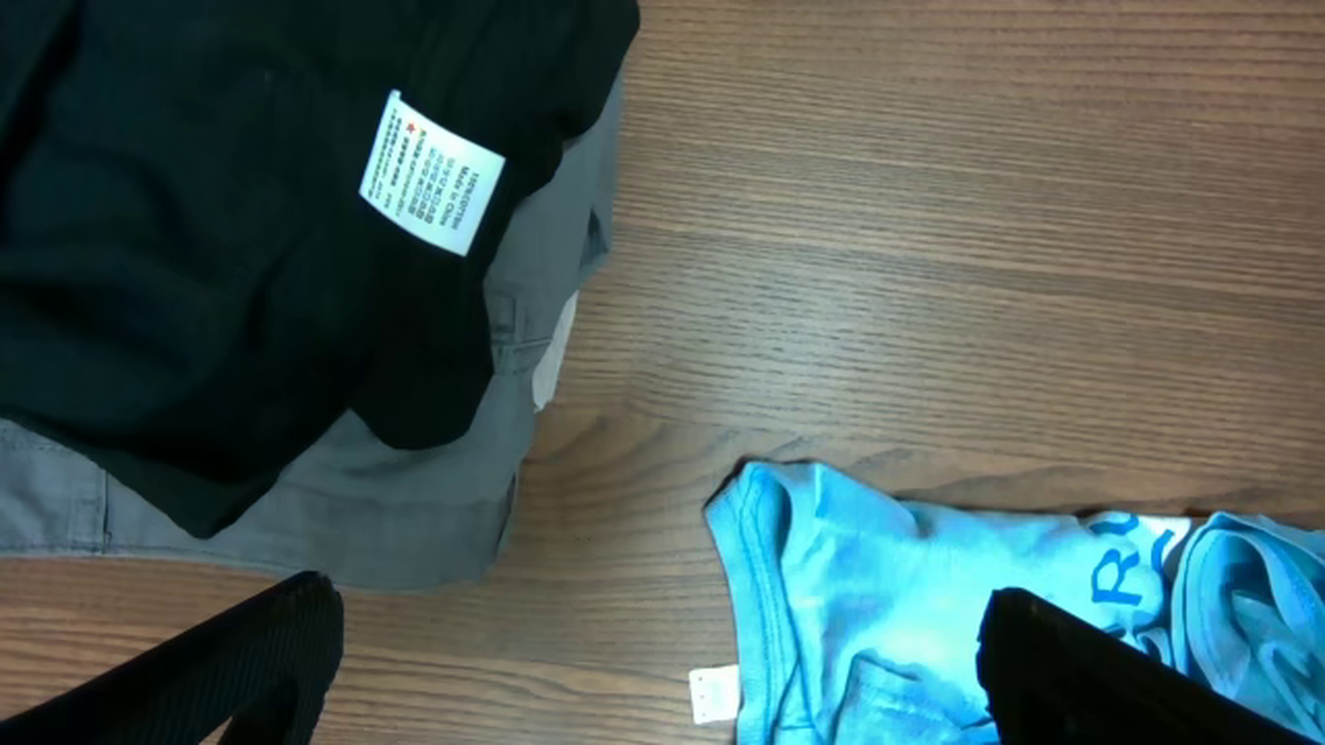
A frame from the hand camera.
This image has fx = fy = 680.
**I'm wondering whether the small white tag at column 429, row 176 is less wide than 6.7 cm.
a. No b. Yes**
b.

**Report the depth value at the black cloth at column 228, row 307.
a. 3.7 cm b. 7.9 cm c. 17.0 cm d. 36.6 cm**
c.

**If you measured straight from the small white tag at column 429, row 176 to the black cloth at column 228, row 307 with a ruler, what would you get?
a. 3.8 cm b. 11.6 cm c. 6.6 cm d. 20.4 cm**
c.

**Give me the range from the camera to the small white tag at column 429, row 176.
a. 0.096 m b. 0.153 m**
b.

